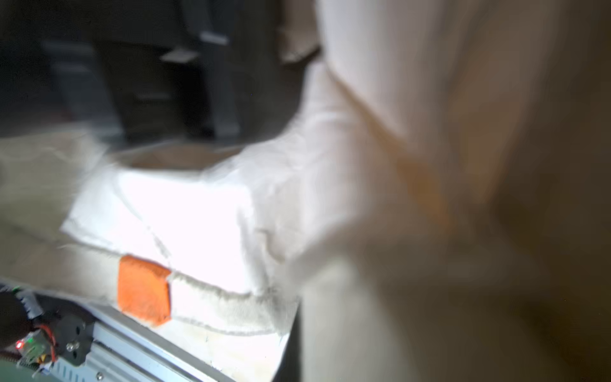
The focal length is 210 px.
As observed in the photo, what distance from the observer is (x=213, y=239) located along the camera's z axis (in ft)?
0.425

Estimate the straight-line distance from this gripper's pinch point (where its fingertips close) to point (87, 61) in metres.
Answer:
0.104

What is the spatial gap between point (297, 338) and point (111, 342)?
0.340m

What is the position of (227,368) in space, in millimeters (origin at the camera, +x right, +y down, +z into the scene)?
(-87, 182, 231)

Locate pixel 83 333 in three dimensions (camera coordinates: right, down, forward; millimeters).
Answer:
(-275, 166, 262)

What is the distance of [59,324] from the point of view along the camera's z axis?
265 mm

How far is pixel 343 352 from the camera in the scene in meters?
0.064

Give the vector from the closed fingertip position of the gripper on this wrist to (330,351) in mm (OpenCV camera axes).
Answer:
(6, -3, -29)

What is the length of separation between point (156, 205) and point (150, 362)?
0.243m

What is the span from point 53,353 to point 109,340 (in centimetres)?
7.5

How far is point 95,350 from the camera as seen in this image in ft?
0.901

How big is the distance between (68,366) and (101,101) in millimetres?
435

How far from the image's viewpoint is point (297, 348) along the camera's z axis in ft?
0.221

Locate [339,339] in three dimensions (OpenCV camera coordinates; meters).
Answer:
(0.010, 0.044, 0.067)

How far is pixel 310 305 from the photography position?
0.079 metres

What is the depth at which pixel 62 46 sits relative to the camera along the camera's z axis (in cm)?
4.8

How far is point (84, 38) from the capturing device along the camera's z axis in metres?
0.048

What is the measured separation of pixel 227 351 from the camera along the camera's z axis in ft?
0.741

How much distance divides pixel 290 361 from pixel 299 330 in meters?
0.012
